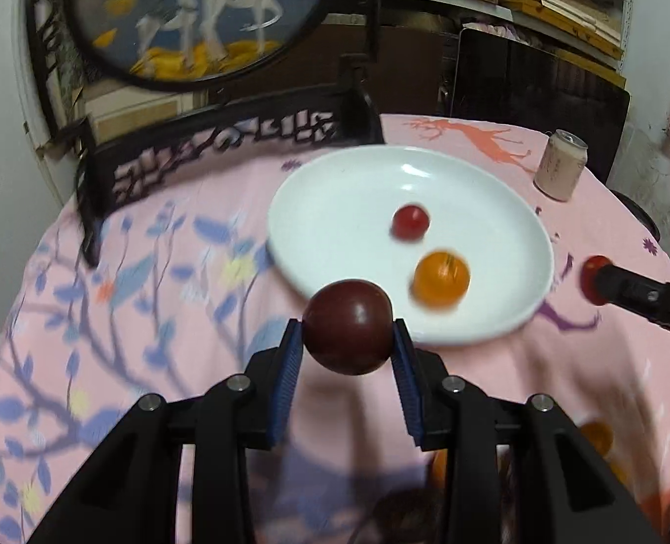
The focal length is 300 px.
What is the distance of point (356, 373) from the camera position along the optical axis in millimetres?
118

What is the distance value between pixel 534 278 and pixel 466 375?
0.104m

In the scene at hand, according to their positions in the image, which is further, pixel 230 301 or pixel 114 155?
pixel 114 155

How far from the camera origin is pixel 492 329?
0.169 meters

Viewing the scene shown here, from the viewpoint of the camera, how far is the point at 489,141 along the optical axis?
0.442 m

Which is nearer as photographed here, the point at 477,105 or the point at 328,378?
the point at 328,378

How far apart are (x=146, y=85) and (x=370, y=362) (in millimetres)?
313

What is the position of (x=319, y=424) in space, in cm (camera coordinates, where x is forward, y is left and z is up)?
(16.7, 1.0, -9.2)

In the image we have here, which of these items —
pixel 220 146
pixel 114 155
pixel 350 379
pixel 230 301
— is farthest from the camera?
pixel 220 146

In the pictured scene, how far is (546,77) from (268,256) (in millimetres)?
1230

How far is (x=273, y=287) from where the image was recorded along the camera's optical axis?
228 mm

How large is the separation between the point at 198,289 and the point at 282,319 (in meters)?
0.079

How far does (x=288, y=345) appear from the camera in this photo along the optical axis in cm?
10.4

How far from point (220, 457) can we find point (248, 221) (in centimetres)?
25.6

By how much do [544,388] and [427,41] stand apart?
1.080 metres

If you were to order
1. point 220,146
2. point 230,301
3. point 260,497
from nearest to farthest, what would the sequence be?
point 260,497, point 230,301, point 220,146

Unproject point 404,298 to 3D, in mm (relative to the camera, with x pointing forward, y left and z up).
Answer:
(225, -52, -21)

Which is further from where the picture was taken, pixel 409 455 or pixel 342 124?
pixel 342 124

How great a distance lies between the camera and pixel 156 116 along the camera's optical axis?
2.822 feet

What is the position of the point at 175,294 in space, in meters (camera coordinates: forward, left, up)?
(0.225, 0.131, -0.020)

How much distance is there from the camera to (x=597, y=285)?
119mm

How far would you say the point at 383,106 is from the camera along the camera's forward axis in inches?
37.71

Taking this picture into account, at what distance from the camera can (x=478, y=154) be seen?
40.6cm
